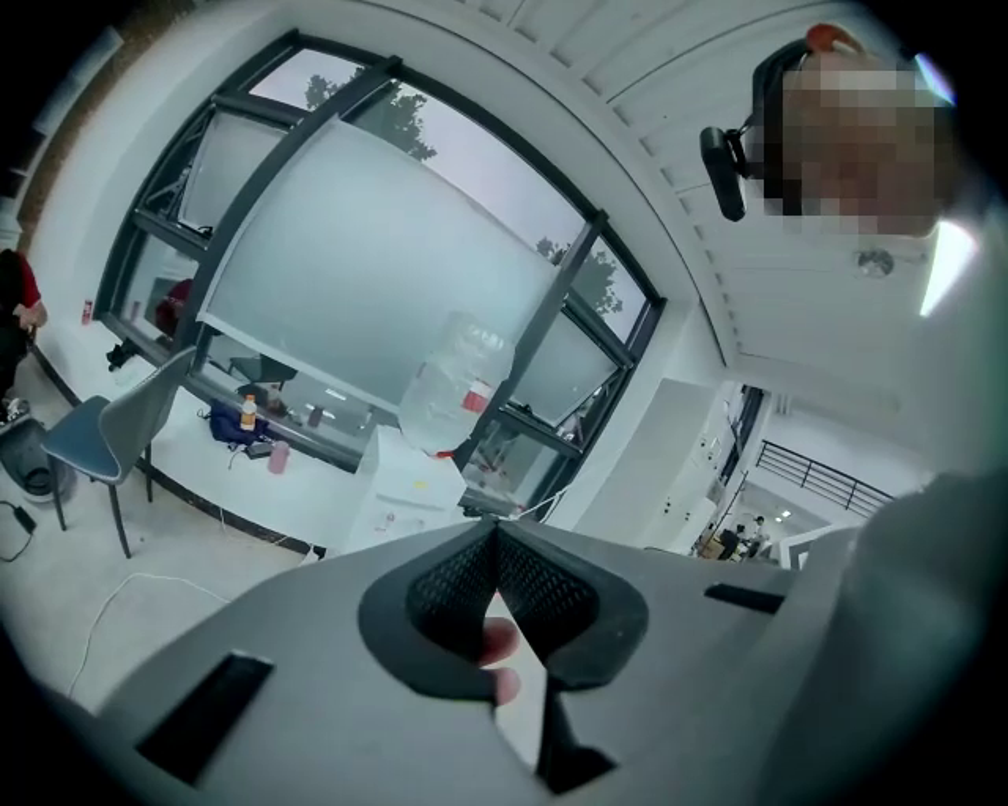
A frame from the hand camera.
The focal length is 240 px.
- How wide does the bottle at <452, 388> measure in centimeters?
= 23.1
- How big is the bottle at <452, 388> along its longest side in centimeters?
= 41.7
